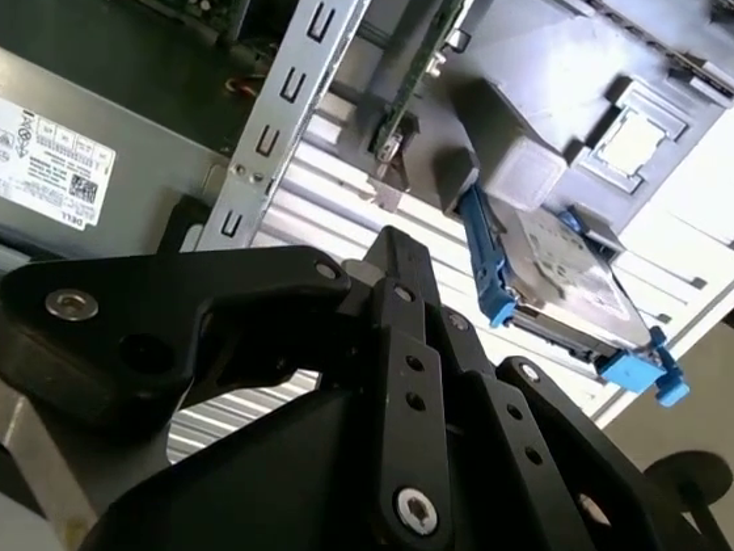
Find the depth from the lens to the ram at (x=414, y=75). The depth is 269 millimeters.
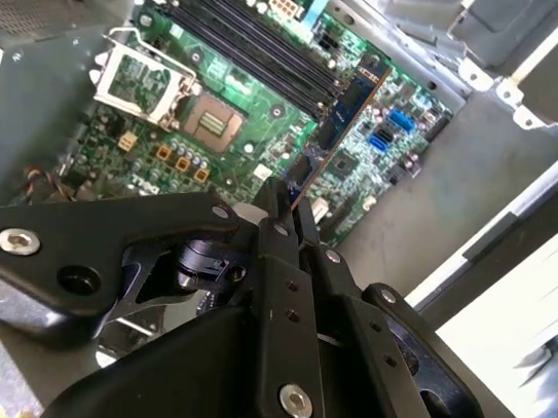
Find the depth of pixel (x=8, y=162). The depth is 245 millimeters.
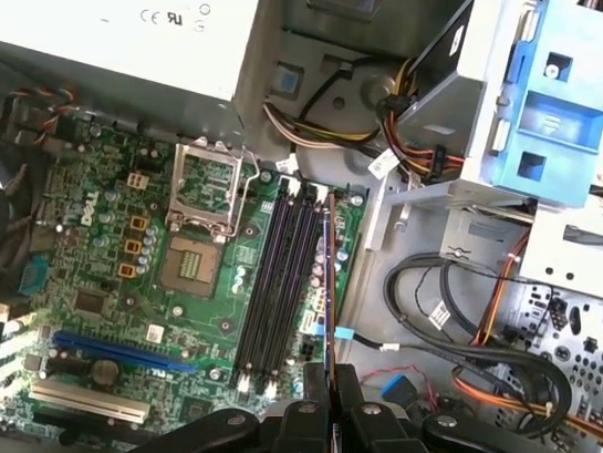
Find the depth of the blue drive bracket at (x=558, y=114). The depth is 192 millimeters.
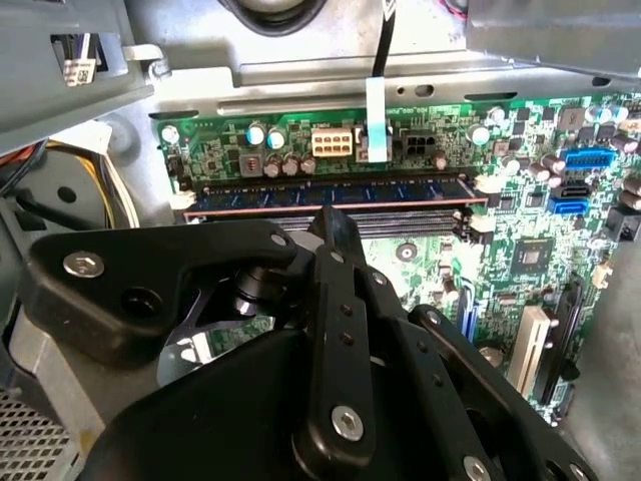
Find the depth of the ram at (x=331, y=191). The depth is 185 millimeters.
